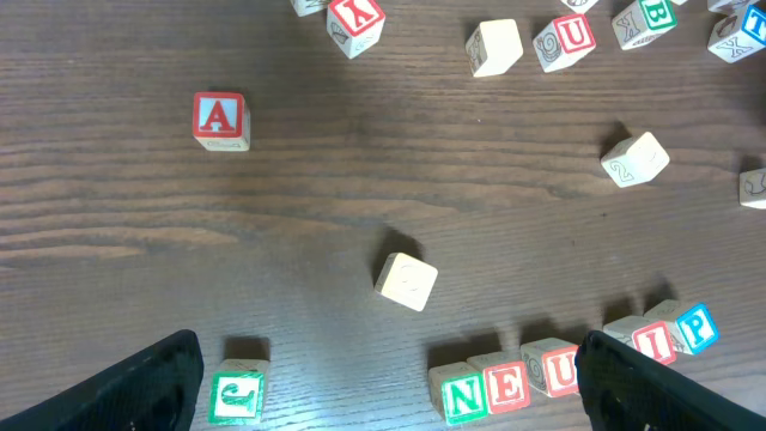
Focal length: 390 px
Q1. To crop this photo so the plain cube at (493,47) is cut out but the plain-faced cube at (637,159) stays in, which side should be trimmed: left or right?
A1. left

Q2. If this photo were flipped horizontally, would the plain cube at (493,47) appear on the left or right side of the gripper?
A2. left

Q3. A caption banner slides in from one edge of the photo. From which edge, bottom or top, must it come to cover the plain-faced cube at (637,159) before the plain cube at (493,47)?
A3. bottom

